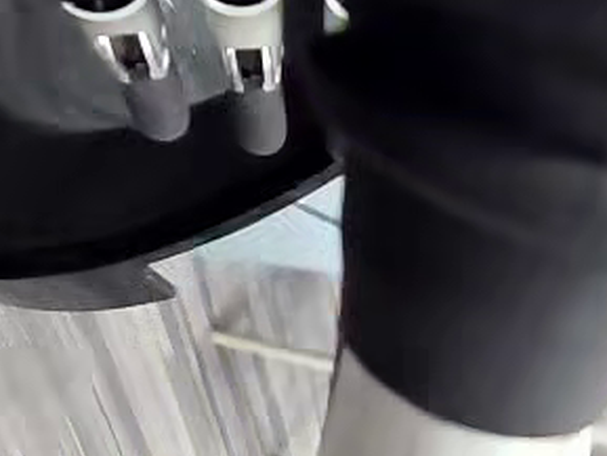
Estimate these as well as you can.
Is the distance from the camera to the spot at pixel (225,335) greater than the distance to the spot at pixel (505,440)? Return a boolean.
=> true
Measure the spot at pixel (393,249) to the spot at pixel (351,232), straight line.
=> 1.0 cm
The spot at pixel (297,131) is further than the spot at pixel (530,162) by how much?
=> 15.9 cm
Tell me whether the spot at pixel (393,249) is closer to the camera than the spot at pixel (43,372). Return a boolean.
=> true
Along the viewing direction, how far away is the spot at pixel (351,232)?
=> 8.2 cm
